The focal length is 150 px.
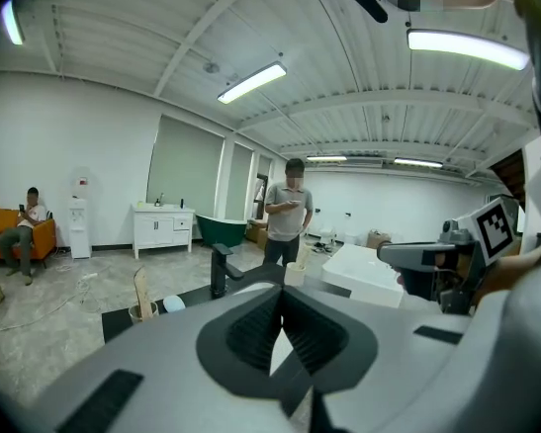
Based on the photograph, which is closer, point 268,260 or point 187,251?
point 268,260

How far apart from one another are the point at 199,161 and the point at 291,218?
2683 millimetres

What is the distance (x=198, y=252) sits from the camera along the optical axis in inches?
104.86

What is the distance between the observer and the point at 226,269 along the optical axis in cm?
48.3

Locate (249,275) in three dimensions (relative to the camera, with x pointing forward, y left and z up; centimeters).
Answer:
(70.2, 10.3, -28.8)

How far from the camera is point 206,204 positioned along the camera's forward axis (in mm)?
3368

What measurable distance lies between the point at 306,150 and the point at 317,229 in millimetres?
2714

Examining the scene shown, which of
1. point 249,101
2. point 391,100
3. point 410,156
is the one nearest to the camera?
point 391,100

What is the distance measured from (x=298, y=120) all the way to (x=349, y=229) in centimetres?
360.2

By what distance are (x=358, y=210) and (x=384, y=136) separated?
234.9cm

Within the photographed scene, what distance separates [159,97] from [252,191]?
3187mm

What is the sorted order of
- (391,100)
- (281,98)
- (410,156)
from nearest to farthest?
(391,100), (281,98), (410,156)

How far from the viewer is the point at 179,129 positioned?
2.532 meters

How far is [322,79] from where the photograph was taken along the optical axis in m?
1.546

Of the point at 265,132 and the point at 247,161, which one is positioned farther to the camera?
the point at 247,161

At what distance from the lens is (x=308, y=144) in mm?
3893

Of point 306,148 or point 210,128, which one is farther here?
point 306,148

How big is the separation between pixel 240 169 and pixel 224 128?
3.807 ft

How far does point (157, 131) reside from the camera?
7.248ft

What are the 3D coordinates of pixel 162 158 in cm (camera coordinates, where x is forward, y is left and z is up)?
(241.9, 207.1, 109.3)

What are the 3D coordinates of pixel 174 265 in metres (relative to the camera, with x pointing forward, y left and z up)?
(1.998, 1.445, -0.739)

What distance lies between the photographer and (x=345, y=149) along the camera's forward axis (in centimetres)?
326.6

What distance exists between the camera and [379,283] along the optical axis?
105.0cm
